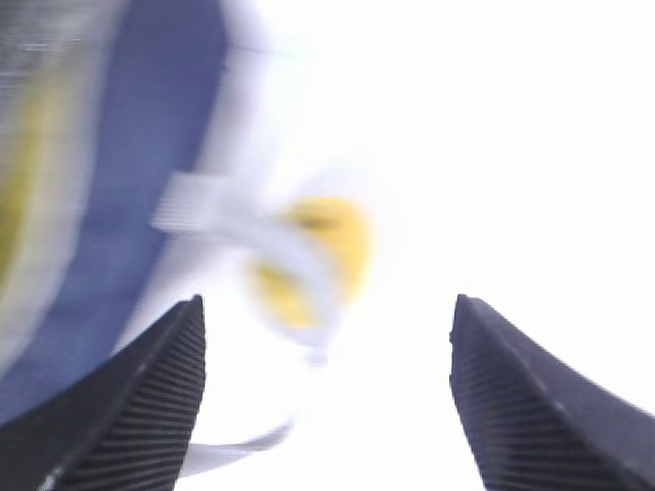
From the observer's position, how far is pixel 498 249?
0.912 feet

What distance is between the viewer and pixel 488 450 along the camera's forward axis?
0.10 meters

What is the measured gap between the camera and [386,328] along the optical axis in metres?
0.31

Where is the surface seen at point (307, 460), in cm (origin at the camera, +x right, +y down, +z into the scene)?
(-1.5, 15.5, 33.4)

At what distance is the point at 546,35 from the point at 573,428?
0.838 feet

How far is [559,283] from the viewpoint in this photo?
260 millimetres

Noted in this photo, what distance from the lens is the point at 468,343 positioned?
0.350ft

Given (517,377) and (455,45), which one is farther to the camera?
(455,45)

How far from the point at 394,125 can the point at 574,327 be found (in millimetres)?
157

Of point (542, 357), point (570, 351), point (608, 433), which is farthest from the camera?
point (570, 351)

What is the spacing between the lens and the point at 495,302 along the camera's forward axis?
27.7 centimetres

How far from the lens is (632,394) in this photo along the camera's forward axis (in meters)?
0.24

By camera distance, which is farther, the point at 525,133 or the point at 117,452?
the point at 525,133

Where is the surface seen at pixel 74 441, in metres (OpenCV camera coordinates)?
(-0.033, 0.028, 0.066)

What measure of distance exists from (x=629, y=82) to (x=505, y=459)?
0.23 meters

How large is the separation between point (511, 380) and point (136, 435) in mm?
63

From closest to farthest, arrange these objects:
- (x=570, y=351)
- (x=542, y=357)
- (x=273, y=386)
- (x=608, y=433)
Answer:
(x=608, y=433) → (x=542, y=357) → (x=570, y=351) → (x=273, y=386)

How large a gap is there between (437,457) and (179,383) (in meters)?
0.23

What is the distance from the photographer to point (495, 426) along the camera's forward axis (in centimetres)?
9.4

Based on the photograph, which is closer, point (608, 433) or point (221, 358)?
point (608, 433)

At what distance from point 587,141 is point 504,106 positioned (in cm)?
4.8

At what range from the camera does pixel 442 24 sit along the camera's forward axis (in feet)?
1.01

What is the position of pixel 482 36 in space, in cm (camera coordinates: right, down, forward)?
(8.8, -11.0, 29.2)
